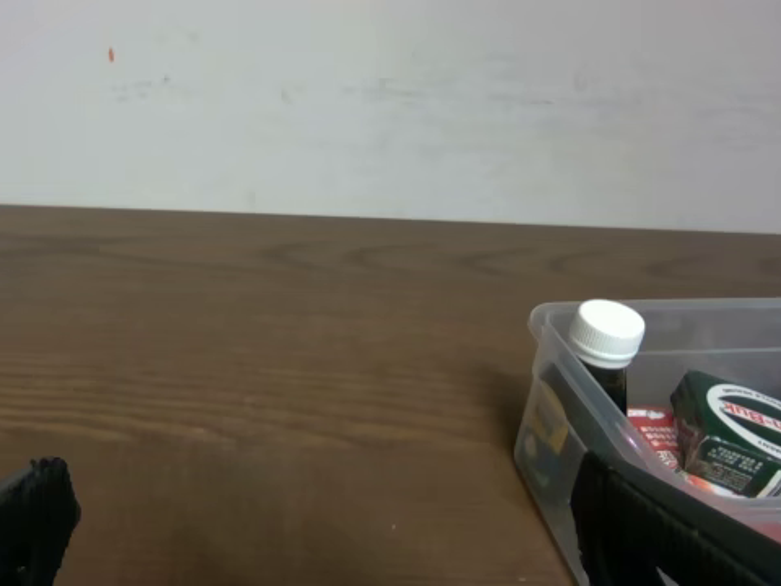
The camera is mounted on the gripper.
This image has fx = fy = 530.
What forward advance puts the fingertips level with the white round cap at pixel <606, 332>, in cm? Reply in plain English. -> Measured along the approach axis, the fingertips are short of the white round cap at pixel <606, 332> by 13.7 cm.
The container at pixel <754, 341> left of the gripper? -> No
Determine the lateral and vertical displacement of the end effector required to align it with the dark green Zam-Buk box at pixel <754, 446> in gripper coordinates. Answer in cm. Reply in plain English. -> To center the dark green Zam-Buk box at pixel <754, 446> on the tool axis, the gripper moves 20.8 cm right and 10.1 cm down.
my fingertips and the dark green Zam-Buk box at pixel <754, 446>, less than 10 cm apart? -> No
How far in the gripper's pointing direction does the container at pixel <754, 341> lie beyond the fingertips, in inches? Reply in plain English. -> Only counting the approach direction, the container at pixel <754, 341> is forward of the fingertip plane by 7.7 in.
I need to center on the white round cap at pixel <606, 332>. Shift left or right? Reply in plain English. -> From the hand's current position, the white round cap at pixel <606, 332> is to the right.
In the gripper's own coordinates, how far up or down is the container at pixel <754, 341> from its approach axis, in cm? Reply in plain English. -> The up/down move of the end effector in its own frame that lines it up with the container at pixel <754, 341> is 8.9 cm down.
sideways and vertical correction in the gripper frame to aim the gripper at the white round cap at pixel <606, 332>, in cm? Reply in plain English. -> To center the white round cap at pixel <606, 332> on the tool axis, the gripper moves 13.4 cm right and 4.9 cm down.
